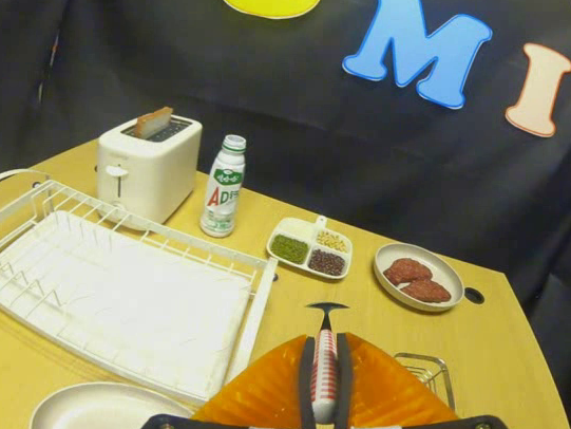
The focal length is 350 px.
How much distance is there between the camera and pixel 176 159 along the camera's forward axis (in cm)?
55.5

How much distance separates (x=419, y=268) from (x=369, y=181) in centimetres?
34.1

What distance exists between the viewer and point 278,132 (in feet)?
2.842

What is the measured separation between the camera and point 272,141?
877 millimetres

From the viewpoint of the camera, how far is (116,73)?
80.0 centimetres

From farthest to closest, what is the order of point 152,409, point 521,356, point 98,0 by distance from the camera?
point 98,0 → point 521,356 → point 152,409

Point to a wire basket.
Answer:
[426, 375]

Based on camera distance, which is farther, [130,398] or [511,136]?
[511,136]

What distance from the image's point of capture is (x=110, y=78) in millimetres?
806

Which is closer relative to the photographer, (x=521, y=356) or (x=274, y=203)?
(x=521, y=356)

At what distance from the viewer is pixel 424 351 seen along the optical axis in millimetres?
464

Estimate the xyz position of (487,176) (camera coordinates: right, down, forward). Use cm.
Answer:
(54.9, -11.6, 82.9)

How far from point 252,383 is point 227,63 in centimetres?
86.3

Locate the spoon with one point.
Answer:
(325,359)

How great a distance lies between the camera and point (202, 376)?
33.4 centimetres

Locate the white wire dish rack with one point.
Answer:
(112, 284)

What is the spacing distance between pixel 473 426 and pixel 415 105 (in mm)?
877

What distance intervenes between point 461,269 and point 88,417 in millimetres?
771

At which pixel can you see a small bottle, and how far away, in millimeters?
(224, 185), 545 millimeters

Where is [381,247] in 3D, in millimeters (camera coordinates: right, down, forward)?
(187, 76, 657)

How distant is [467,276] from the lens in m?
0.691

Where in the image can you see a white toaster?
(146, 167)
